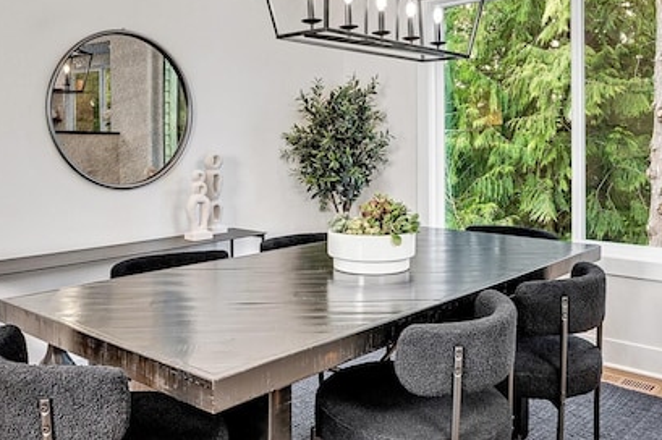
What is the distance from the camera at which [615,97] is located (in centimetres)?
396

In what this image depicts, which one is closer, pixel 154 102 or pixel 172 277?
pixel 172 277

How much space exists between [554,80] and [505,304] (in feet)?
8.79

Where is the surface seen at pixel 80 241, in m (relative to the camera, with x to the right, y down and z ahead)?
(-1.37, 0.12, 3.62)

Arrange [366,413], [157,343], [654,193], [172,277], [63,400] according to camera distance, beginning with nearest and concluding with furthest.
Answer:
[63,400], [157,343], [366,413], [172,277], [654,193]

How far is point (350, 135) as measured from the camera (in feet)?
14.6

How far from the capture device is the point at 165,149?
3971 millimetres

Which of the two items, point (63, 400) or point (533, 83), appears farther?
point (533, 83)

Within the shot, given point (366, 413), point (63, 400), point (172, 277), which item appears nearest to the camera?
point (63, 400)

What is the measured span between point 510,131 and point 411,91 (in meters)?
0.78

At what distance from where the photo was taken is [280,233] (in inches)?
188

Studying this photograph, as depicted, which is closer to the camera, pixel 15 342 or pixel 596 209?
pixel 15 342

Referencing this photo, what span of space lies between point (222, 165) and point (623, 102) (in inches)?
99.1

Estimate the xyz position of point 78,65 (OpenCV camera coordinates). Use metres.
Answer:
(-1.36, -0.83, 3.51)

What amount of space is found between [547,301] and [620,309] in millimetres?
1971

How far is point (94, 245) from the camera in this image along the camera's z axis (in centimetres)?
369

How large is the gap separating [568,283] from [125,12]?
2.81 metres

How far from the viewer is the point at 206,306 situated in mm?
2023

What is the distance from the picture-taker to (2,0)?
3178mm

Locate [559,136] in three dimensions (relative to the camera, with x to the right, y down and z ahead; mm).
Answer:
(1449, -531, 4193)

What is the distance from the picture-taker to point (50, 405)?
1.37m

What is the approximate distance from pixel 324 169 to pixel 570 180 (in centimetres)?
158

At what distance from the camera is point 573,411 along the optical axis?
327 centimetres
